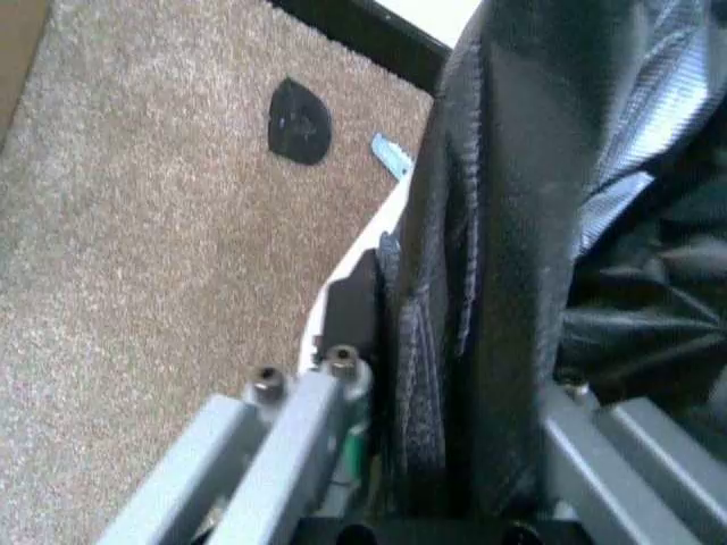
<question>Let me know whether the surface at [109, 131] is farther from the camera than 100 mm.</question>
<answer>yes</answer>
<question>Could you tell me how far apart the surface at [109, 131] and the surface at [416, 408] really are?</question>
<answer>310 mm</answer>
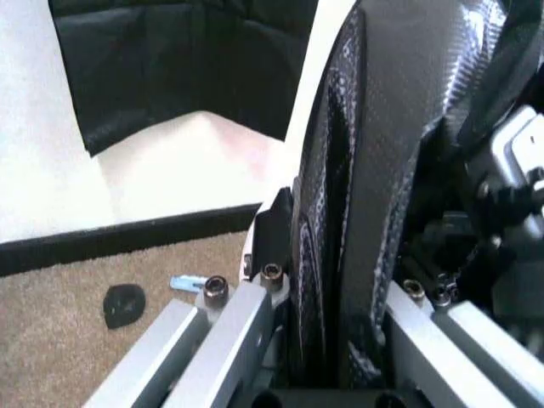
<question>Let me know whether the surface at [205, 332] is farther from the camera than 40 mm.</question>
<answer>yes</answer>
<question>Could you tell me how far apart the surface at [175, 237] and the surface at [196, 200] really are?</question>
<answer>73 mm</answer>
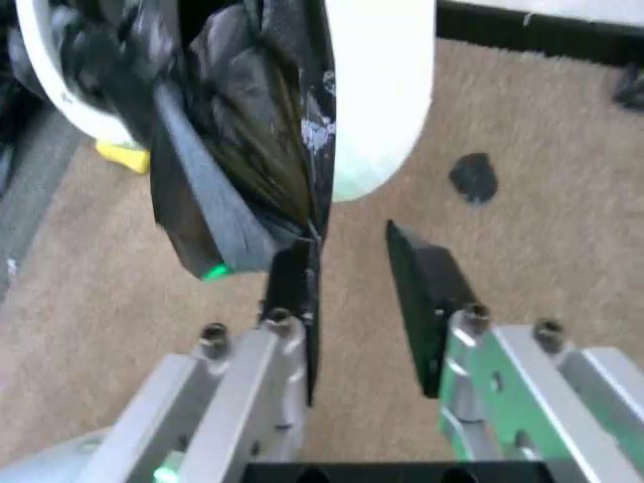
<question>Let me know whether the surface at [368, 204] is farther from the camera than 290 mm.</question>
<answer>yes</answer>
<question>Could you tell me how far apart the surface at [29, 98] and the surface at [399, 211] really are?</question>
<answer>711 mm</answer>
